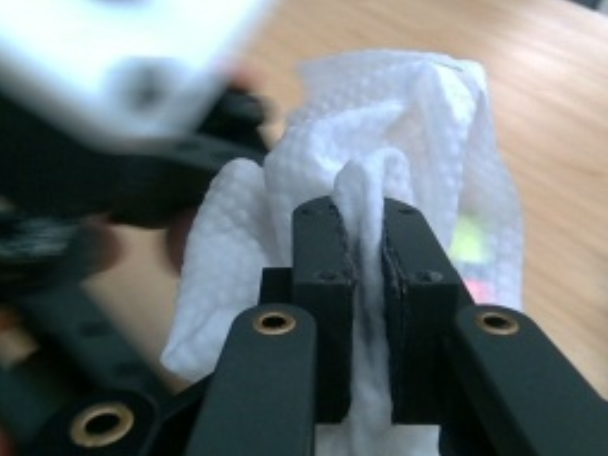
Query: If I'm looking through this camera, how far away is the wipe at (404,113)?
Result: 5.1 in
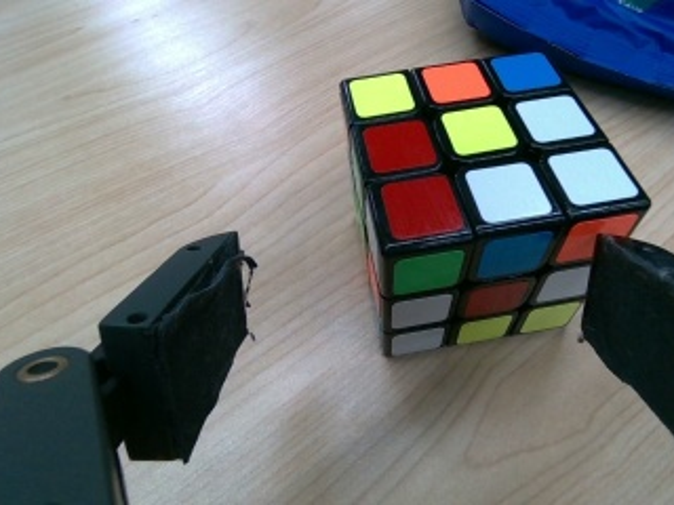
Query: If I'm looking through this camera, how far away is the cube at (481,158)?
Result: 3.3 in
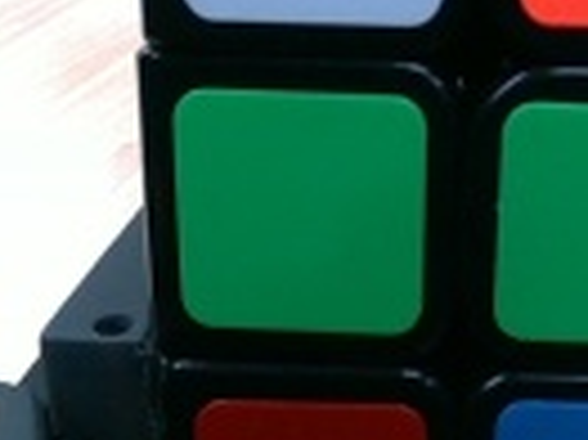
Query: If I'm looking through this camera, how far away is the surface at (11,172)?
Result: 12.0 in
